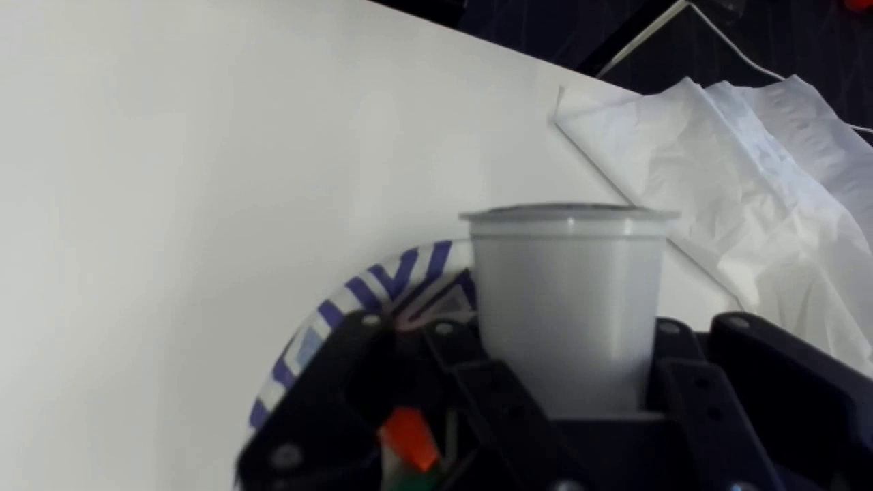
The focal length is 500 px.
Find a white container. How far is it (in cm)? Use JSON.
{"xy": [568, 256], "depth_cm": 11.0}
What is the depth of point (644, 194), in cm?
23.9
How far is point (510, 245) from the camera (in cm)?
11.4
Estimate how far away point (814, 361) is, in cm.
11.1
